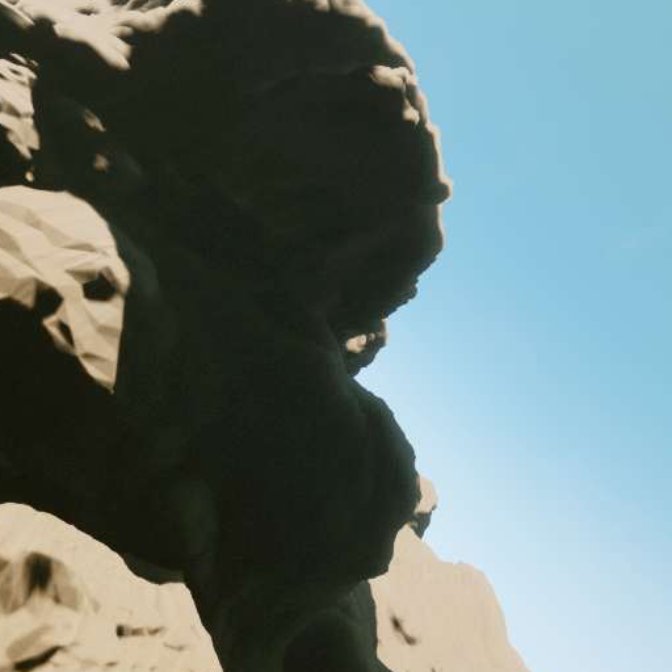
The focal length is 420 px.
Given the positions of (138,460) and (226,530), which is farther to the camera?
(226,530)

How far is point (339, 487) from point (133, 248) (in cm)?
2106

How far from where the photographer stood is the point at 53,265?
60.0 ft

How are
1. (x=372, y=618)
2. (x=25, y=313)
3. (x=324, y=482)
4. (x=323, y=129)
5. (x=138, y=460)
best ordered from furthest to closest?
(x=372, y=618), (x=324, y=482), (x=323, y=129), (x=138, y=460), (x=25, y=313)

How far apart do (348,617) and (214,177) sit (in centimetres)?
3913

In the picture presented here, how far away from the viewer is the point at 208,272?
93.8 feet

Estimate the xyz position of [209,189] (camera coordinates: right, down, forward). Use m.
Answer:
(-9.37, -10.94, 30.72)

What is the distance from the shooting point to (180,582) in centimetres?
2049

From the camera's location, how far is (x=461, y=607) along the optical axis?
78.2 meters

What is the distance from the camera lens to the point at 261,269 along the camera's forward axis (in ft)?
105

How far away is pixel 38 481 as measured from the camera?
1976cm

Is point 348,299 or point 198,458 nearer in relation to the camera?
point 198,458

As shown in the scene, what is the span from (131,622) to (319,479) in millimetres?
16448

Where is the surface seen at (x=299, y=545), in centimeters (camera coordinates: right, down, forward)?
(-234, 1352, 2840)

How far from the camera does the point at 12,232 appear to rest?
57.6 feet

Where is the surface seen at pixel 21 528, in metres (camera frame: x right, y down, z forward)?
(-9.10, 5.50, 12.81)

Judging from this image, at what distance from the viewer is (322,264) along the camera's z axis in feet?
110

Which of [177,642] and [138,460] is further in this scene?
[138,460]

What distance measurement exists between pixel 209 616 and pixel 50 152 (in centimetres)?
2638

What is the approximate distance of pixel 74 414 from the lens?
63.8 ft

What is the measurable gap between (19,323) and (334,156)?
21.4 metres

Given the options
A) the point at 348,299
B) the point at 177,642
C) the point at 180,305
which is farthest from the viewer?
the point at 348,299

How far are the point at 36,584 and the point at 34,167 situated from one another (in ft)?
57.5
